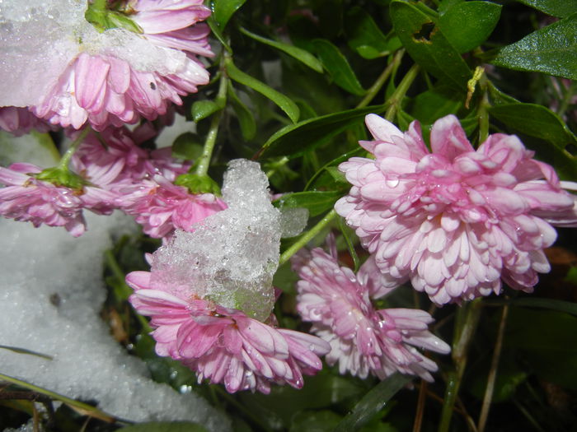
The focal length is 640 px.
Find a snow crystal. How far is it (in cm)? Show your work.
Position in the image: (229, 247)
Opposite edges: (206, 298), (264, 174)
Apparent size = √((264 − 206)² + (298 − 174)²) = 137 px
Real size ≈ 3.3 cm
Distance = focal length × real size / apparent size = 640 × 3.3 / 137 = 15.4 cm
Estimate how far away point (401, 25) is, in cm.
14.9
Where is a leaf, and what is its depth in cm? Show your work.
Position in the image: (313, 132)
Opposite edges: (260, 151), (386, 105)
Apparent size = √((386 − 260)² + (151 − 105)²) = 134 px
Real size ≈ 3.4 cm
Distance = focal length × real size / apparent size = 640 × 3.4 / 134 = 16.2 cm
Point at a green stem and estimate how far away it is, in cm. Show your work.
Position in the image: (213, 129)
Opposite edges: (201, 175), (222, 62)
Apparent size = √((222 − 201)² + (175 − 62)²) = 115 px
Real size ≈ 3.0 cm
Distance = focal length × real size / apparent size = 640 × 3.0 / 115 = 16.7 cm
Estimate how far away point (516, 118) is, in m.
0.15
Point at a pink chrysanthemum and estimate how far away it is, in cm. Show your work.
Position in the image: (223, 339)
Opposite edges: (129, 299), (312, 373)
Apparent size = √((312 − 129)² + (373 − 299)²) = 197 px
Real size ≈ 4.5 cm
Distance = focal length × real size / apparent size = 640 × 4.5 / 197 = 14.6 cm
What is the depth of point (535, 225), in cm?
12.6
